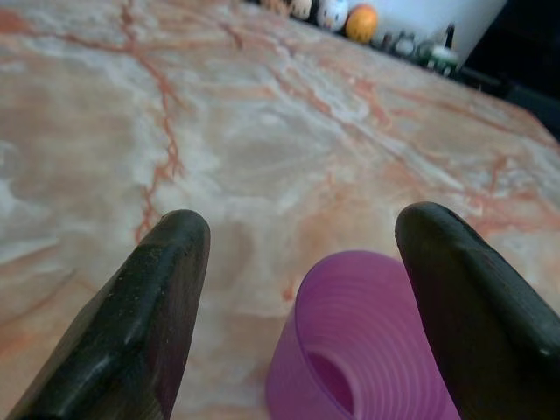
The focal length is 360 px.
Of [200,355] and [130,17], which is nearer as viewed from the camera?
[200,355]

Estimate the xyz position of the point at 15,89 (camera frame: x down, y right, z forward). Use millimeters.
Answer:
(-102, -218, 293)

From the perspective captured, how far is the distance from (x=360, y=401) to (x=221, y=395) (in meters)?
0.074

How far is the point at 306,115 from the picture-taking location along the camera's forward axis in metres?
0.407

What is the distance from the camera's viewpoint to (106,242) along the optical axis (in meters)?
0.216

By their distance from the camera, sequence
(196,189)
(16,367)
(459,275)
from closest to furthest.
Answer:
(459,275), (16,367), (196,189)

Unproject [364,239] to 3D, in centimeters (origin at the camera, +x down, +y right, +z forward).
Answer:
(2.2, 6.9, 28.7)

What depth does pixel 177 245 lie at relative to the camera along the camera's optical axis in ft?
0.259

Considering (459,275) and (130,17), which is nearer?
(459,275)

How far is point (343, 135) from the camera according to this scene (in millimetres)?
401

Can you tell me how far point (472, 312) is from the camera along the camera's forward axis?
2.67 inches

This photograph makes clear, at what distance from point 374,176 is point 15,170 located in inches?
11.77

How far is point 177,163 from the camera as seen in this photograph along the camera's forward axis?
0.933ft

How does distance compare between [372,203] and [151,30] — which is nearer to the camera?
[372,203]

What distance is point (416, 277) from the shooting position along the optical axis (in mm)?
95

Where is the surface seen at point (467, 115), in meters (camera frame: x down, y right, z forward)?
(-0.163, 0.316, 0.589)

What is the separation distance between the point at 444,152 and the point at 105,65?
40.6 centimetres

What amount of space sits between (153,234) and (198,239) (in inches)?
0.45

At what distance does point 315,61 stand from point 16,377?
1.708ft

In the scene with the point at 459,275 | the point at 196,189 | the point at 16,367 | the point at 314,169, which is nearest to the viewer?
the point at 459,275

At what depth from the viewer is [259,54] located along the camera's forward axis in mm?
496

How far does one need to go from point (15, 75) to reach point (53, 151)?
11.0cm

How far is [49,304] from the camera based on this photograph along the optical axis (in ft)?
0.600
